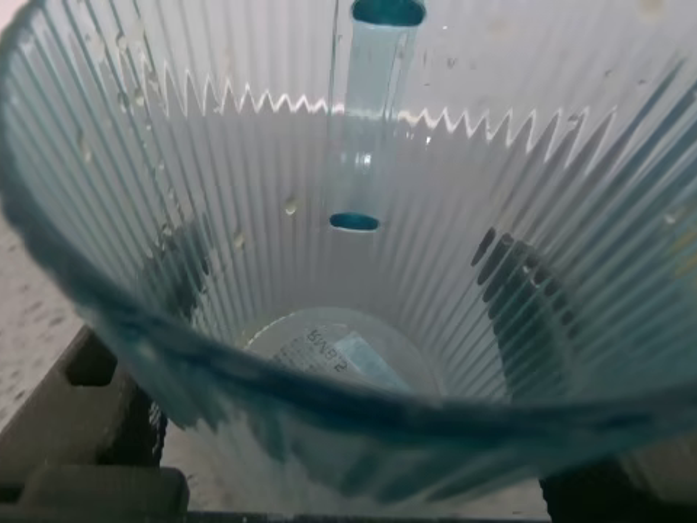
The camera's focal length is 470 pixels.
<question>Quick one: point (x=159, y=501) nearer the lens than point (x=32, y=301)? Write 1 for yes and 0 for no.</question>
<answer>1</answer>
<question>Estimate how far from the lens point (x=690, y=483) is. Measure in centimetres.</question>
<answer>I'd estimate 7.0 cm.</answer>
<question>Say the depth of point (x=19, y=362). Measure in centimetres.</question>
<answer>Approximately 16.6 cm.</answer>
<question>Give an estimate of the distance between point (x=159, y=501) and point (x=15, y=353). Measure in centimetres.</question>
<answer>They're about 15.1 cm apart.</answer>
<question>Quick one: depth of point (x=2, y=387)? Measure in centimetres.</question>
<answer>It's 16.0 cm away.</answer>
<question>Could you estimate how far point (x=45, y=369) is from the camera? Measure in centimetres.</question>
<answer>Somewhere near 16.6 cm.</answer>
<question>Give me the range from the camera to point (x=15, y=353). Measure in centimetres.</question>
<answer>16.8 cm from the camera.</answer>
